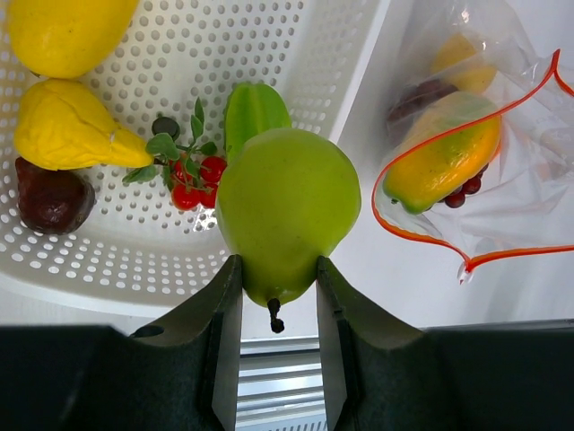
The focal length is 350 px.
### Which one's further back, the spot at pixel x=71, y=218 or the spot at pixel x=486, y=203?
The spot at pixel x=486, y=203, it's more distant.

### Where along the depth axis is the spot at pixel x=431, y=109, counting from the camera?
About 282mm.

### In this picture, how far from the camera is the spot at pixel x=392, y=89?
Somewhere near 379mm.

